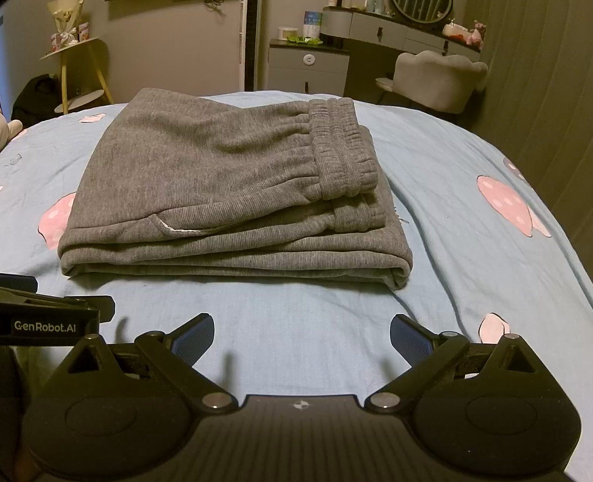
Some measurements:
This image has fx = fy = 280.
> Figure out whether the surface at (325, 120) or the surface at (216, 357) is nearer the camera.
Measured from the camera, the closer of the surface at (216, 357) and the surface at (325, 120) is the surface at (216, 357).
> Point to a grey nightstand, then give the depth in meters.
(308, 68), 1.239 meters
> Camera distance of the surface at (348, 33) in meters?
The depth of the surface at (348, 33) is 1.118 meters.
